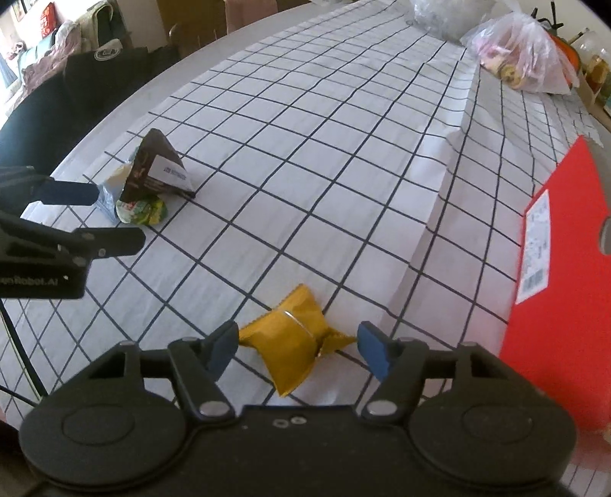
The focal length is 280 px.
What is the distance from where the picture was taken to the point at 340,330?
0.561 ft

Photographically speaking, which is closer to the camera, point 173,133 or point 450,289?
point 450,289

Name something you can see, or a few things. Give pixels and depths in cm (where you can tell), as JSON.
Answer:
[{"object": "yellow packet", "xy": [294, 338], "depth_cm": 14.8}, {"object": "red cardboard box", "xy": [561, 283]}]

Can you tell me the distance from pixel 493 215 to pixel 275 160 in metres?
0.202

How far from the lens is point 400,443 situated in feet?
0.148

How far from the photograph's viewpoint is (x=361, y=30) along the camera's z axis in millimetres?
405

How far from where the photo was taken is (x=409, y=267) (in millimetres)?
189

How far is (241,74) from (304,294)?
315 millimetres

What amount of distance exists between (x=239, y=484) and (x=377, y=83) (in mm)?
385

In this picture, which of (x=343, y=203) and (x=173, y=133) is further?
(x=173, y=133)

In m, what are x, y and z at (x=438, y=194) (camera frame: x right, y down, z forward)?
(0.117, -0.056, 0.217)

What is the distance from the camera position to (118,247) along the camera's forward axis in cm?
14.5

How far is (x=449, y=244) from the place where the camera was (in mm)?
197

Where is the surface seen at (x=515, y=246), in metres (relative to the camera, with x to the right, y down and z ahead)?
(0.185, -0.012, 0.194)

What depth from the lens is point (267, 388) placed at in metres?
0.157

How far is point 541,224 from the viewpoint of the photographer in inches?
6.46

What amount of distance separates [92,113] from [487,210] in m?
0.777

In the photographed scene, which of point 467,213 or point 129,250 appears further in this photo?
point 467,213
